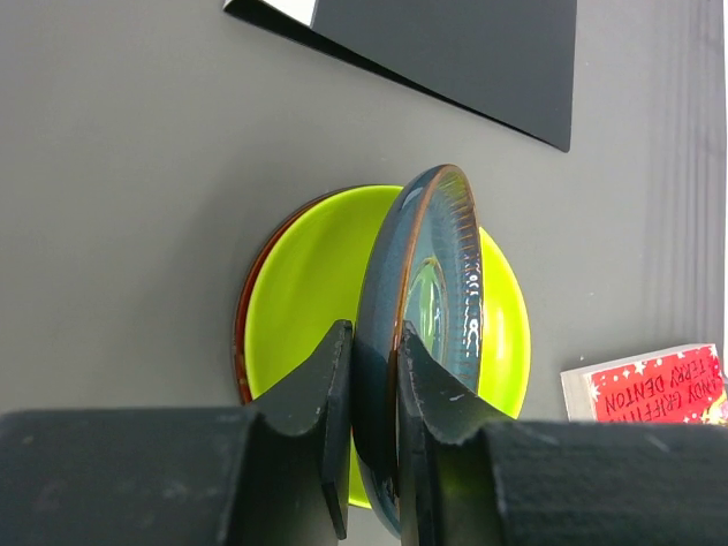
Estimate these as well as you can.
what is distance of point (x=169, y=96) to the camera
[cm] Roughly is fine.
22cm

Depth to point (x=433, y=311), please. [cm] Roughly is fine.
21cm

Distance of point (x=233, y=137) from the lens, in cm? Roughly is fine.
23cm

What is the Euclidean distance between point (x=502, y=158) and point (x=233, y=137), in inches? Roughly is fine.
7in

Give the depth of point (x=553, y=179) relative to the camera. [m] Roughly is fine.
0.31m

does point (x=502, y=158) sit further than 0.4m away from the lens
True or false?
false

